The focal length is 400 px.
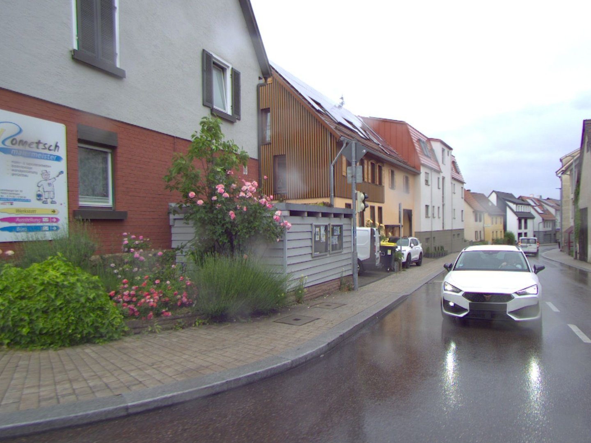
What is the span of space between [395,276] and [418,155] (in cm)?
2146

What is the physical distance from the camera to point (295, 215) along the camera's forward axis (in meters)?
9.33

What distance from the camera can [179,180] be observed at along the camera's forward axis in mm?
9082

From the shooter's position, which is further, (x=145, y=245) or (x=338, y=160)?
(x=338, y=160)

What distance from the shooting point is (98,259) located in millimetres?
7606

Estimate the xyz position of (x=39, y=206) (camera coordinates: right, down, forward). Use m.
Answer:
(-4.40, -0.25, 7.06)

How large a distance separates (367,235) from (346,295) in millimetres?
6930

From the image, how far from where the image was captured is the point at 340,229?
39.2 ft

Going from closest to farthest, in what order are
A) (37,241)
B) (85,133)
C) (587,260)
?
(37,241), (85,133), (587,260)

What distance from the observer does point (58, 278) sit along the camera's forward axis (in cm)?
528

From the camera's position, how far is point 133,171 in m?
8.93

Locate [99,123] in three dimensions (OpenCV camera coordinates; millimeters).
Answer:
(-3896, -1866, 8195)

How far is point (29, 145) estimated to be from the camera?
22.6 feet

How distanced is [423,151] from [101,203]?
110 ft

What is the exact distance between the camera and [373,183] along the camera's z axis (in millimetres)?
26140

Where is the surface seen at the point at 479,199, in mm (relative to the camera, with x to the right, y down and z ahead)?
(33567, -3877, 72811)

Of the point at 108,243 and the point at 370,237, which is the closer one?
the point at 108,243

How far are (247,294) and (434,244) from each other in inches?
1345

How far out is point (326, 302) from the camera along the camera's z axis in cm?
1084

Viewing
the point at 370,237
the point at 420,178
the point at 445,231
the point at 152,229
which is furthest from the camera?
the point at 445,231

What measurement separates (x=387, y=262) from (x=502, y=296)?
11.5 metres

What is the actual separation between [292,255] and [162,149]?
394 cm

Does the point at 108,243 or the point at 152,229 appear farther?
the point at 152,229
